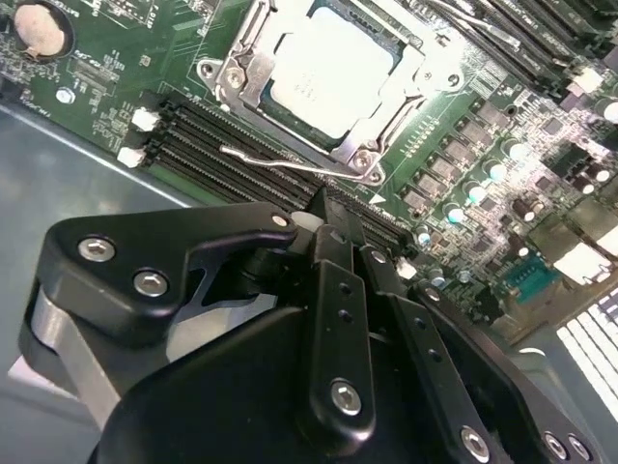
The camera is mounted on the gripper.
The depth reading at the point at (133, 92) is 17.8 cm.
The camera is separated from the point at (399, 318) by 9.6 cm.
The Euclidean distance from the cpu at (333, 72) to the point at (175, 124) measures 7.8 cm.
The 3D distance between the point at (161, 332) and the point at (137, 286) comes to 1.0 cm.
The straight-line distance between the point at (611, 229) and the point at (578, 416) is 8.6 cm.
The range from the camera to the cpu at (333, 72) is 16.4 cm.
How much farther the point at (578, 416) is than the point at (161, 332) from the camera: 9.4 cm.
